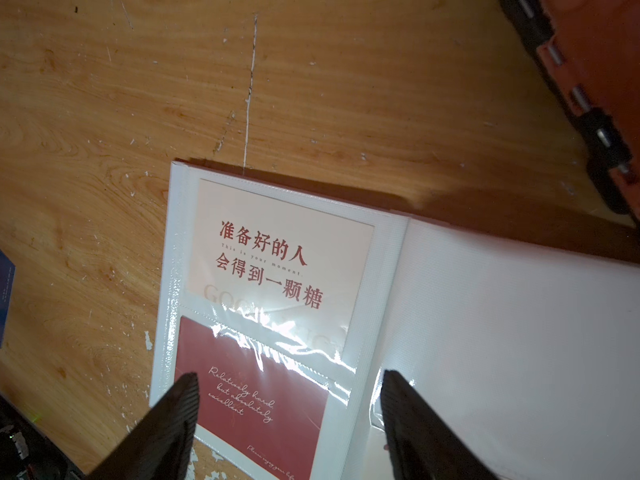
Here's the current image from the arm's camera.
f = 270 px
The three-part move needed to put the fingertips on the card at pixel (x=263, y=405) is 1.0 inches left, 5.1 inches down and 3.1 inches forward.
